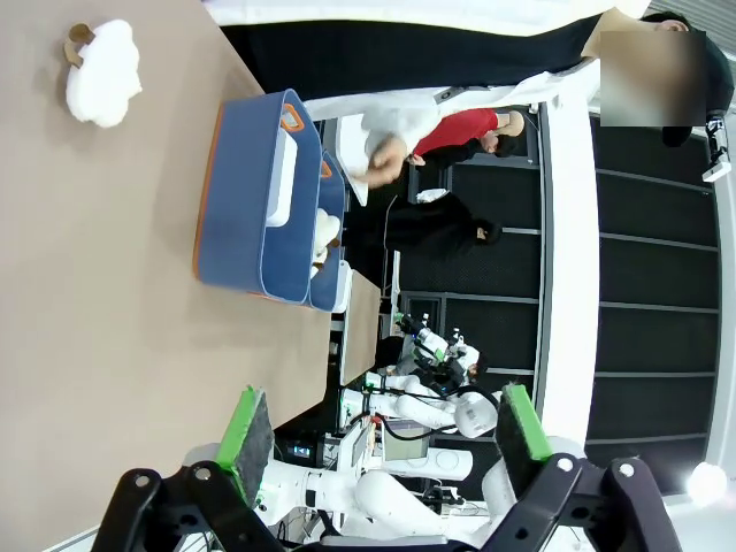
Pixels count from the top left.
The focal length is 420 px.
How far away from the viewer does the point at [613, 317] sit? (Unit: metres) Just the number.
=> 3.93
Now find how far the point at [247, 167] is from the point at [613, 317]. (Unit: metres) Just the number.
=> 4.47
I need to know: is the point at [631, 327] over 5.3 metres from the camera?
=> No.
Give the depth of the point at [247, 167] relative to the camera. (Unit: metres) Just the number.
=> 0.48
Along the viewing direction, how far away is the point at [485, 169]? (Unit: metres) Just the number.
=> 4.40
What distance is the point at [625, 196] from the camera at? (Unit: metres) Just the number.
=> 4.00
What distance is the point at [605, 293] from the camera at? (Unit: metres) Just the number.
=> 3.96
What's the camera depth reading for the point at [381, 427]? (Unit: metres) Just the number.
=> 2.55
